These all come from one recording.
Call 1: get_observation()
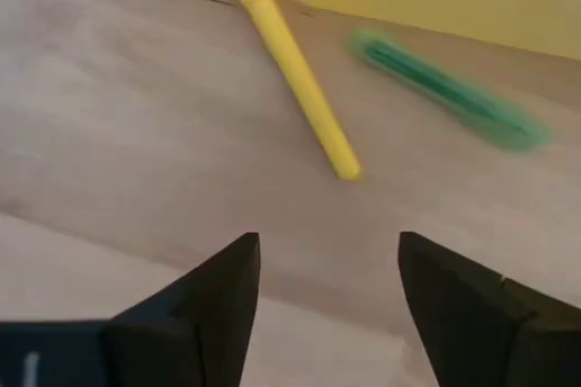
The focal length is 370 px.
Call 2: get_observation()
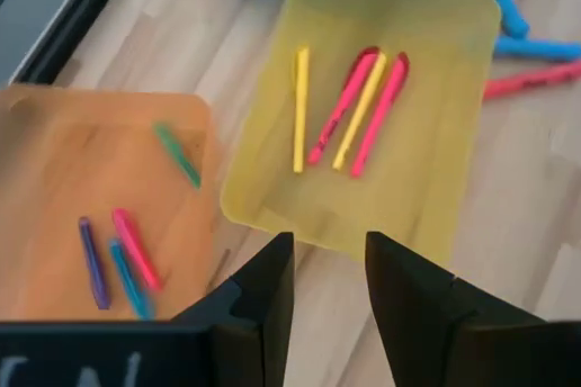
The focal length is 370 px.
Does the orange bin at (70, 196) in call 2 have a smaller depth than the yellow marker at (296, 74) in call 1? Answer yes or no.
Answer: No.
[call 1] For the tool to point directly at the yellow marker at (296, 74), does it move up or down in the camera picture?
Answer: up
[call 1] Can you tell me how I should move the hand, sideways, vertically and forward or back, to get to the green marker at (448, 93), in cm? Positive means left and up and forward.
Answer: [-5, +4, +6]
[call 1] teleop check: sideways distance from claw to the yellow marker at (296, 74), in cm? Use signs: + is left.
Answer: +1
